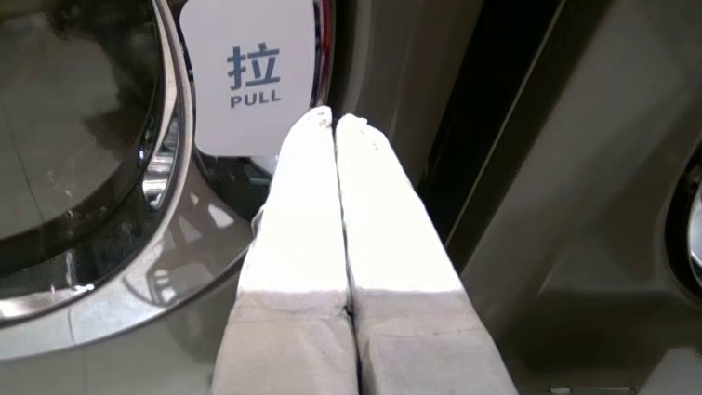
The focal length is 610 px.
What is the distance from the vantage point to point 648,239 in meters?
0.417

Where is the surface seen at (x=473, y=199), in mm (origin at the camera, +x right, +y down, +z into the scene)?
(81, 1, 418)

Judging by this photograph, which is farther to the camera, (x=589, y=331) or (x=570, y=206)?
(x=589, y=331)

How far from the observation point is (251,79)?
0.272 meters

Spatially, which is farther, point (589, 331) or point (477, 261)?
point (589, 331)

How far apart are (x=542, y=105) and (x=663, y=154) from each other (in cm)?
7.6

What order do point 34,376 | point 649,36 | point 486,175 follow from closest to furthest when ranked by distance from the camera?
1. point 649,36
2. point 486,175
3. point 34,376

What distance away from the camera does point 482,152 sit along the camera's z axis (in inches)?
15.21

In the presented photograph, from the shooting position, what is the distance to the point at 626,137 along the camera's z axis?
0.349m

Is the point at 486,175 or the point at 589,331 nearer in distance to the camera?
the point at 486,175

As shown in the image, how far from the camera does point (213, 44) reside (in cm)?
25.4

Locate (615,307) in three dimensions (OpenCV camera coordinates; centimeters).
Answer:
(19.9, 8.3, 49.0)

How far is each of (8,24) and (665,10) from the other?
29.5cm

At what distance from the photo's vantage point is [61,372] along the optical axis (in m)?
0.501

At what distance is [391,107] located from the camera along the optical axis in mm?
313

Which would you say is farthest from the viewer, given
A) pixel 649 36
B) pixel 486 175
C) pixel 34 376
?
pixel 34 376

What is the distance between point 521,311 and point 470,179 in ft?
0.471

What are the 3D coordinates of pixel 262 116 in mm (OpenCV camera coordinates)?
(-43, -39, 290)

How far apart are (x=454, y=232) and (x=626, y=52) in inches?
7.25

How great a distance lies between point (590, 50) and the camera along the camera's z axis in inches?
12.05

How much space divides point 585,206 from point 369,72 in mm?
186

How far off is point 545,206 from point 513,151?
0.051 metres

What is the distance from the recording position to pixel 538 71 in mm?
327
